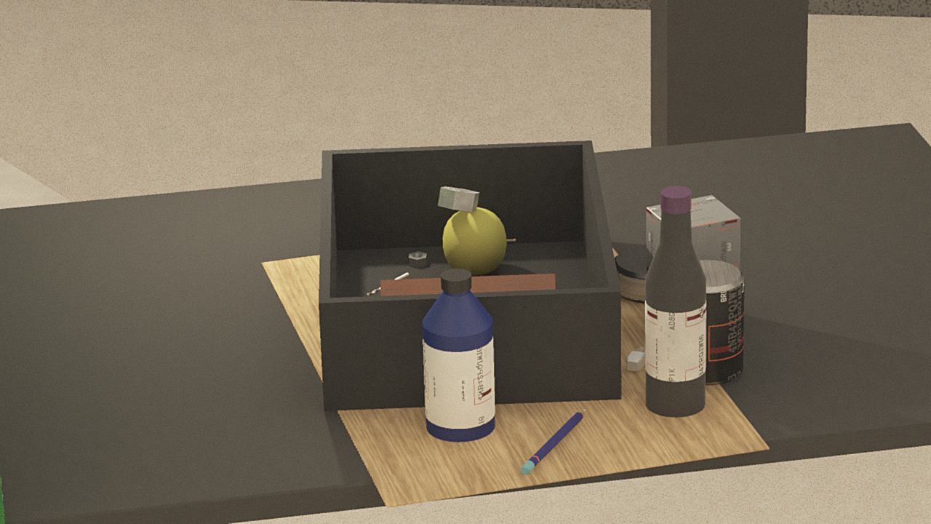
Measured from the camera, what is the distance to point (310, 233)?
3459mm

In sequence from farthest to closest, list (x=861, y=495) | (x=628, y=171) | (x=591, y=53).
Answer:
(x=591, y=53) > (x=861, y=495) > (x=628, y=171)

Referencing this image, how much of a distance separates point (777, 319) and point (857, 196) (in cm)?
34.9

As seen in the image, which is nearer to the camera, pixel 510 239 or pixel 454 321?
pixel 454 321

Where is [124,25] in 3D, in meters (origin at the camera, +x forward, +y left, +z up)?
(6.506, 0.731, 0.507)

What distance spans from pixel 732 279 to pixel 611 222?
43.3 cm

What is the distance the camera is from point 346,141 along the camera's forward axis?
587.0 centimetres

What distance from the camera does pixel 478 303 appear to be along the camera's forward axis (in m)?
2.956

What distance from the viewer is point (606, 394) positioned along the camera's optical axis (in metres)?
3.053

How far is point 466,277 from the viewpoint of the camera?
2.938 meters

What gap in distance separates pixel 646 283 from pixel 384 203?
1.609 feet

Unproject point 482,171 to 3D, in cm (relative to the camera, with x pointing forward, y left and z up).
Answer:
(337.0, -1.9, 10.1)

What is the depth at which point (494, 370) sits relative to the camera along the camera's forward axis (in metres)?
3.037

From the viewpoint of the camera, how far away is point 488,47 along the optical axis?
20.749 feet

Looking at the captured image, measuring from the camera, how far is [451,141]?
585.5 cm

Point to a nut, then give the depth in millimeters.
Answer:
[458, 199], 3275 millimeters

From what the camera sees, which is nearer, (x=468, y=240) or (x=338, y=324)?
(x=338, y=324)

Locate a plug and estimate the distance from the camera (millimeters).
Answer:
[636, 359], 3106 millimeters

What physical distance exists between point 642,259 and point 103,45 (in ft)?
10.798
